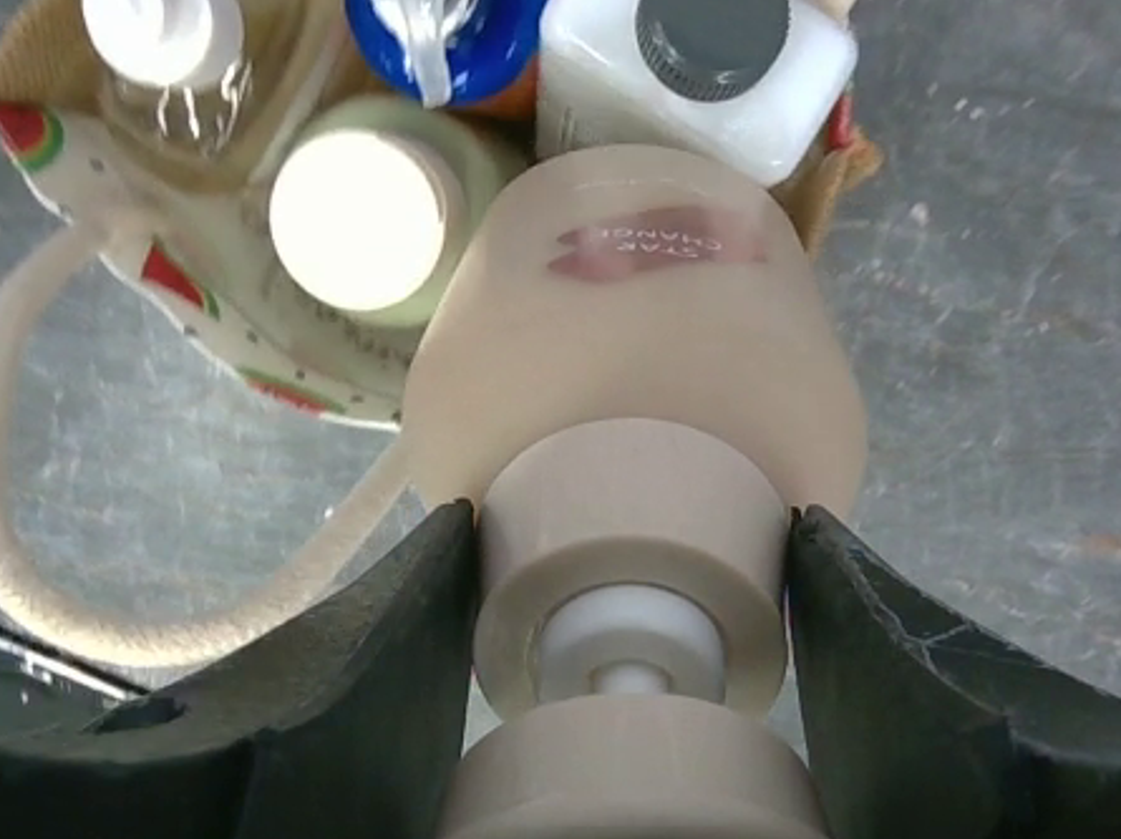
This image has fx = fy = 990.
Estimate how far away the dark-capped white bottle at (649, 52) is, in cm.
24.7
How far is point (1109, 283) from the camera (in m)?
0.424
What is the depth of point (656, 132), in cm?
25.0
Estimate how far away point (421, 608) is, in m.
0.104
